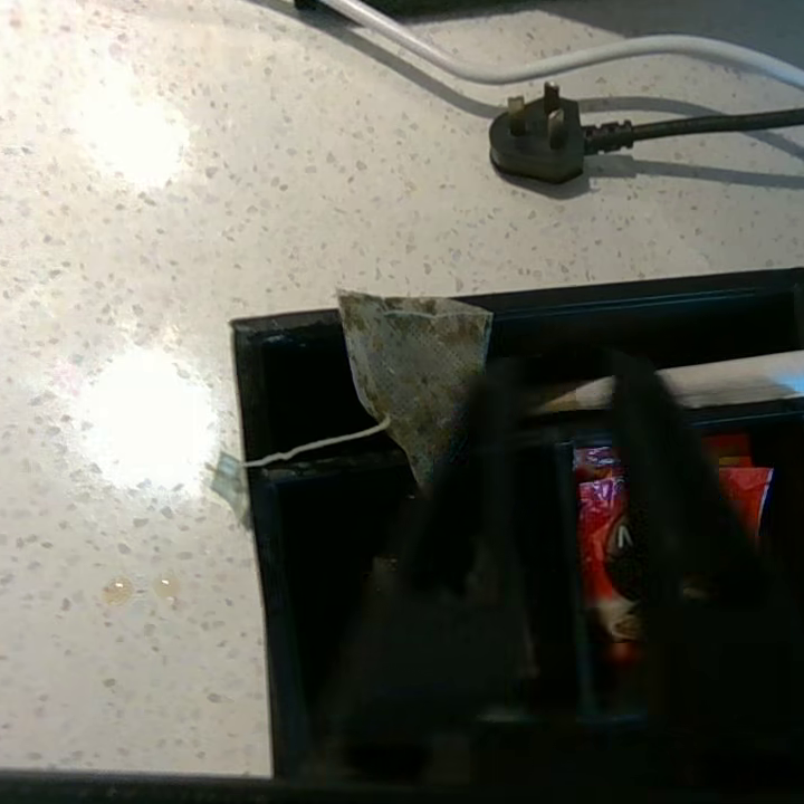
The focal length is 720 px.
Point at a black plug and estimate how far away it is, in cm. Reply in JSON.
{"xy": [536, 132], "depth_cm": 28.6}
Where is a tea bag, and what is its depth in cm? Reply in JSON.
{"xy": [418, 338], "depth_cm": 16.3}
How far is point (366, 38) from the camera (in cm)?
29.8
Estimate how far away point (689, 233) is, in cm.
30.6
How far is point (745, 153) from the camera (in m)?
0.318
